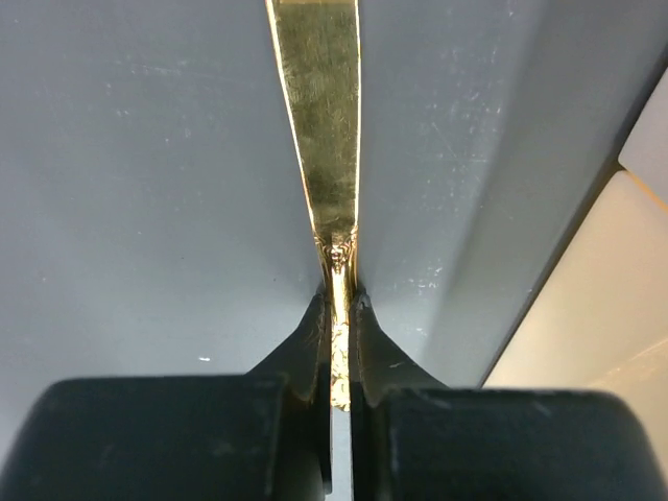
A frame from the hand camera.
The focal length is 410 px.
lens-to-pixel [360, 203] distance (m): 0.121
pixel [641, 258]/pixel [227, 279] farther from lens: pixel [227, 279]
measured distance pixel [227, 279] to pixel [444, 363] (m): 0.101
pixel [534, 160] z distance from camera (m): 0.113
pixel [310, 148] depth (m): 0.110
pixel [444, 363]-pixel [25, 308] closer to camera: pixel [25, 308]
